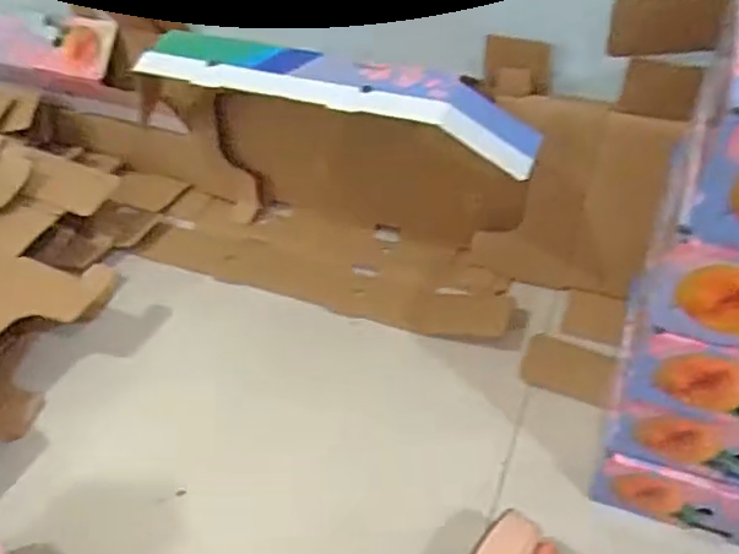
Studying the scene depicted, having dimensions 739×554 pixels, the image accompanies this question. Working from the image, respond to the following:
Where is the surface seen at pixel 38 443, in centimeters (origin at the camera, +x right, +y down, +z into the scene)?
(-36.9, 18.5, 77.3)

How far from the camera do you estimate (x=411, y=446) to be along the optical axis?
2.563ft

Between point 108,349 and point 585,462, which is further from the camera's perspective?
point 108,349

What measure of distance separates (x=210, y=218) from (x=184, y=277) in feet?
0.445

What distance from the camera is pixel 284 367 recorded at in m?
0.858

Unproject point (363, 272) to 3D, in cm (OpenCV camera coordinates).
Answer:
(-0.9, -0.6, 100.6)

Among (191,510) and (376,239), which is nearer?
(191,510)

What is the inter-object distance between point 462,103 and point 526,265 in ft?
0.896

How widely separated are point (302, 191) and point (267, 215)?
0.064 meters

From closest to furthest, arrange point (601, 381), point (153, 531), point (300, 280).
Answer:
point (153, 531) → point (601, 381) → point (300, 280)

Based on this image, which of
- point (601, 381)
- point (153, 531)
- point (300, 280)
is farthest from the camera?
point (300, 280)

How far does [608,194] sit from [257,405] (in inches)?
19.18

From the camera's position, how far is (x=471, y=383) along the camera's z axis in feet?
2.731

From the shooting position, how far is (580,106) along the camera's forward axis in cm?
81.4

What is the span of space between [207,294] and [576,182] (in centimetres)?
49.9

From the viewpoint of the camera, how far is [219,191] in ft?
3.516

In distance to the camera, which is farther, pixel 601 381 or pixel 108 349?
pixel 108 349

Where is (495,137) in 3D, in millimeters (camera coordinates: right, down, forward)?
(133, -147, 744)

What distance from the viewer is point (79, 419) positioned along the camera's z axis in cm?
80.3

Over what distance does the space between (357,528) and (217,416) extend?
20.8 cm

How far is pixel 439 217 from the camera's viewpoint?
99.0 cm

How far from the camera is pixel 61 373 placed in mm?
854

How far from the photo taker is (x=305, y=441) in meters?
0.779
